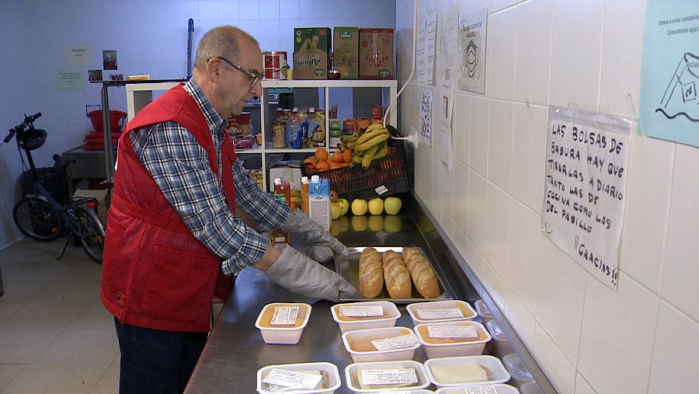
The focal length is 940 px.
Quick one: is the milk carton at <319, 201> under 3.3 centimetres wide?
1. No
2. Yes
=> 1
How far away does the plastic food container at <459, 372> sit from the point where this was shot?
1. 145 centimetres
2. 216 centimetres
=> 2
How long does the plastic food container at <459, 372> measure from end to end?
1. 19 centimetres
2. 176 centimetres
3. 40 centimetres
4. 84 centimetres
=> 1
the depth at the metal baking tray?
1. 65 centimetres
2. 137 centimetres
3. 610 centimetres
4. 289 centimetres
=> 4
